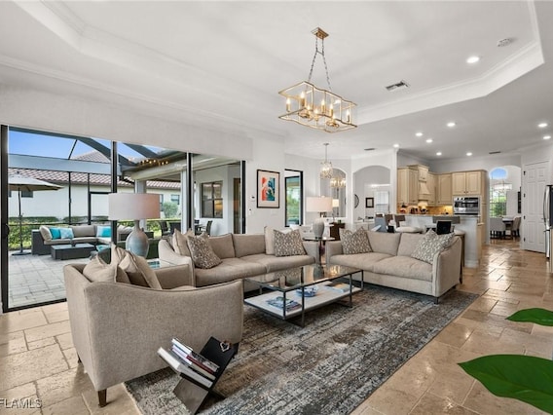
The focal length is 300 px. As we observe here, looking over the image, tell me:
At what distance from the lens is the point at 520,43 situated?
3310 mm

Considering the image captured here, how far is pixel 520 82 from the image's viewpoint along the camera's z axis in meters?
3.82

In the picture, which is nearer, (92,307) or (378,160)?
(92,307)

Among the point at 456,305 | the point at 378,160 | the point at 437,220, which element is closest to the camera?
the point at 456,305

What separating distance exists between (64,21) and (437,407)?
4.49m

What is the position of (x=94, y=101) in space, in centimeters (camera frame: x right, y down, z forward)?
(-249, -145, 426)

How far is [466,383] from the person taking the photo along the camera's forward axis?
2068mm

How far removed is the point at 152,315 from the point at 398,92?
15.1 ft

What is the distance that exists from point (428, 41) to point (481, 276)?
3942 mm

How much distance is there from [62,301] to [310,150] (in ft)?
21.5

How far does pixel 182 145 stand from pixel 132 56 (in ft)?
5.74

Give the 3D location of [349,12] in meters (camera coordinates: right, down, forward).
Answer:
(0.70, -1.87, 2.88)

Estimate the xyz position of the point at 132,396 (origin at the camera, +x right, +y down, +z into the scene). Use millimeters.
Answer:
(-944, 1244, 2035)

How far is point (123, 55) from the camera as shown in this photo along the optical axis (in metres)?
3.57

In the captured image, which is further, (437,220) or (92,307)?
(437,220)

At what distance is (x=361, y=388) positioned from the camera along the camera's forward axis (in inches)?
80.2

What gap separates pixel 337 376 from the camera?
217cm

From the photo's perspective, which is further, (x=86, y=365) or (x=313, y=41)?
(x=313, y=41)

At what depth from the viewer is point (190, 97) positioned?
4.55m

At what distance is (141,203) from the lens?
3352 millimetres

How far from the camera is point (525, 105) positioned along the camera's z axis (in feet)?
15.4

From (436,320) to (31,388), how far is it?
11.7 feet

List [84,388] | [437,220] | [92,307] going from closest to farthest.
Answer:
[92,307], [84,388], [437,220]
